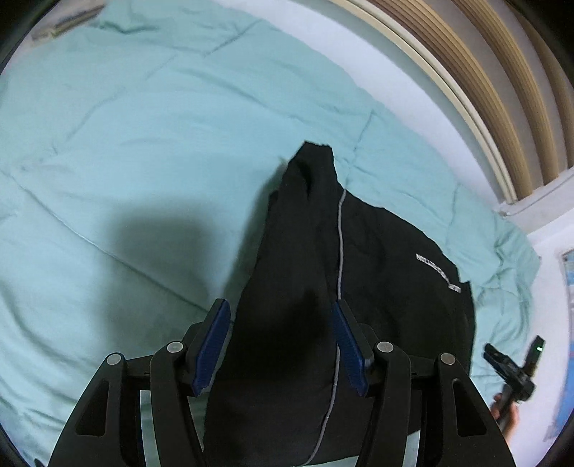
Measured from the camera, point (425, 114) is 46.5 centimetres away.
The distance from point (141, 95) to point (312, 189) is 24.6 centimetres.
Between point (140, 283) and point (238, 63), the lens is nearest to point (140, 283).
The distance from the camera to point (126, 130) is 16.8 centimetres.
